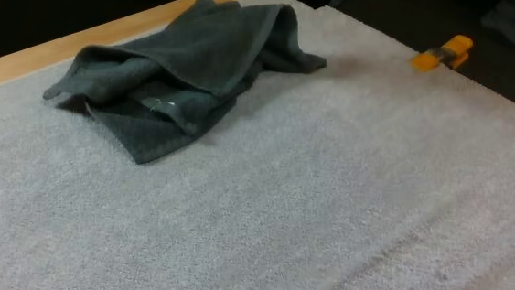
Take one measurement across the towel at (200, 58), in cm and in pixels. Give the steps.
True size ~ 25.1 cm
Opposite edges: (96, 118), (291, 7)
Size in the image = sqrt((291 - 96)**2 + (118 - 7)**2) = 224 px
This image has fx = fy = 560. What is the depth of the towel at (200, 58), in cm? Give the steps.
Depth = focal length * true size / size in the image = 560 * 25.1 / 224 = 62.8 cm
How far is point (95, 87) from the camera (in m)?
0.570
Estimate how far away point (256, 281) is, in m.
0.455
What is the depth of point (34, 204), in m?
0.497
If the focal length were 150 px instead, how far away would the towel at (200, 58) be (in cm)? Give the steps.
Depth = focal length * true size / size in the image = 150 * 25.1 / 224 = 16.8 cm
